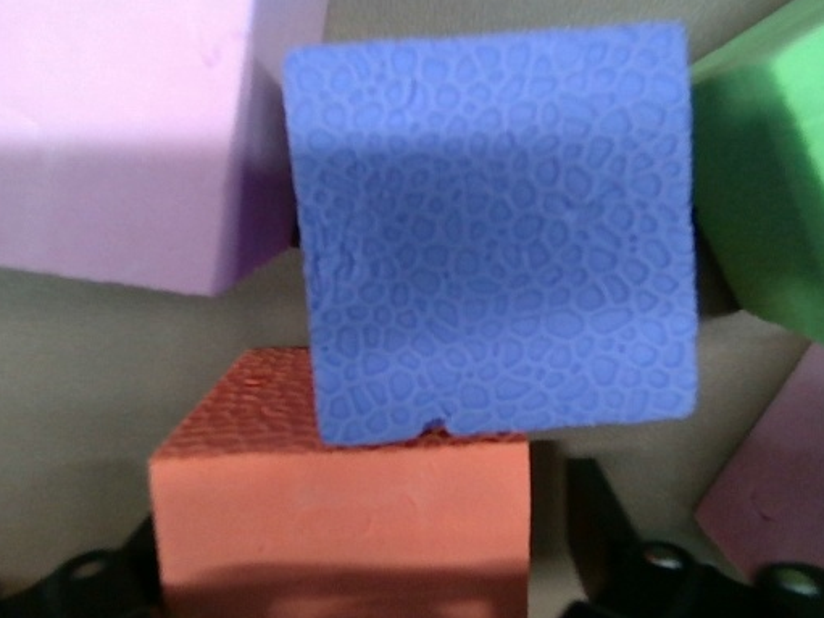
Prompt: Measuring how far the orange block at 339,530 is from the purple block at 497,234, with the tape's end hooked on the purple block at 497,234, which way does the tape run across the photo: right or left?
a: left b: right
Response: a: left

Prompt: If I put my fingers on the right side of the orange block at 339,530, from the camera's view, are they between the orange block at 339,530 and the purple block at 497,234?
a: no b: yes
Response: b: yes

